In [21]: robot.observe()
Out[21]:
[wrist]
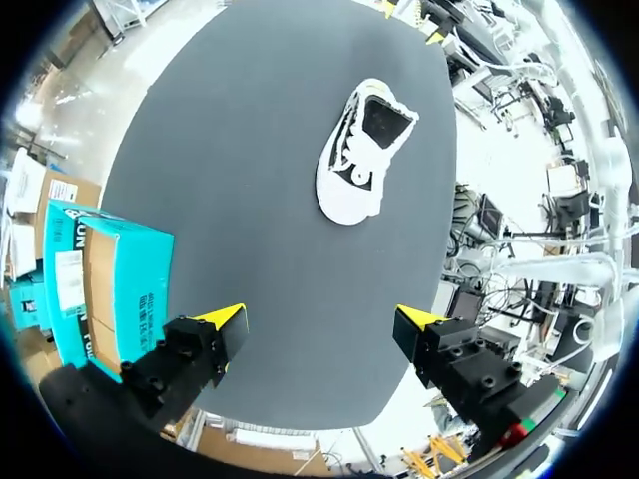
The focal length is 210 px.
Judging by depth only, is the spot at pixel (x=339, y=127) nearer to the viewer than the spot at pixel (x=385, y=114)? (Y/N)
N
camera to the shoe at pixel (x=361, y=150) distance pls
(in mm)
254
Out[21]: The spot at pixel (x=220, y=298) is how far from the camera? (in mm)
290
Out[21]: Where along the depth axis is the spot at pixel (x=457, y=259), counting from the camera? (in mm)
1106
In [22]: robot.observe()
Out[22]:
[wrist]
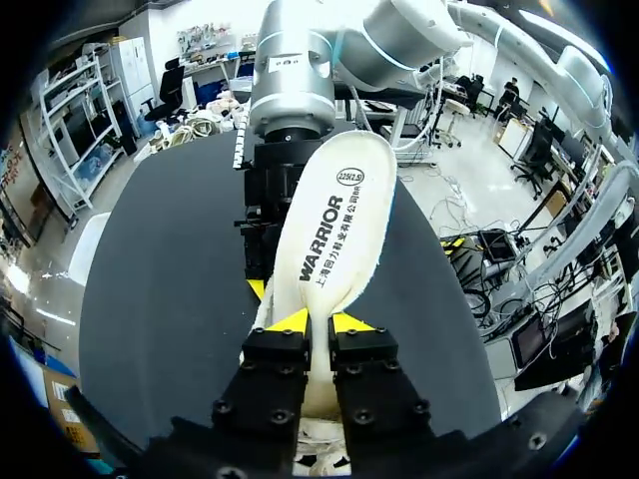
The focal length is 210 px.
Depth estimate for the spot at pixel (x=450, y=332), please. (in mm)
221
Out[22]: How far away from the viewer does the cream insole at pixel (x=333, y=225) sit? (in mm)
125
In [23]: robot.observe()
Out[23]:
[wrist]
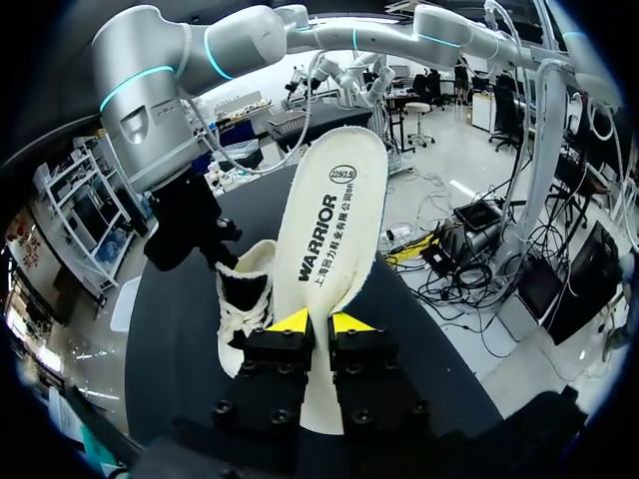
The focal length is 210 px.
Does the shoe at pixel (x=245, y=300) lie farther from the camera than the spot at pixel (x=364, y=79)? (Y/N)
N
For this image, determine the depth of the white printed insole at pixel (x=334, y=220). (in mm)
127
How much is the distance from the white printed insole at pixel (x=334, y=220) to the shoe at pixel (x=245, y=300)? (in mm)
216
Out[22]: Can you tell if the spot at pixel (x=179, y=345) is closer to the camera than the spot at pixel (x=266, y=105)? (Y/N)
N
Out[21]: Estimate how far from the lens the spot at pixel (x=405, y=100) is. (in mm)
362
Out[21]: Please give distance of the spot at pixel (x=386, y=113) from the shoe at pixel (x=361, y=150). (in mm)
60
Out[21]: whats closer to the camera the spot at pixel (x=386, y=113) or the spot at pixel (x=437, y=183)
spot at pixel (x=386, y=113)
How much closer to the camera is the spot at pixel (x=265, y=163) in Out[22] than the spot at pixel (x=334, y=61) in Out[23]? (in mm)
860
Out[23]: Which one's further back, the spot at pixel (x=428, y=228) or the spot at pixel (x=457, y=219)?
spot at pixel (x=428, y=228)
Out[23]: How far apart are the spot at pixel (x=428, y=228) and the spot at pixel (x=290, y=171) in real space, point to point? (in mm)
1127
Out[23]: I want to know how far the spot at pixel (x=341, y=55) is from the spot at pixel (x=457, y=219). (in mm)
3862
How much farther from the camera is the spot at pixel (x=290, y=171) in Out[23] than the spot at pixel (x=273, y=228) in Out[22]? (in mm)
524
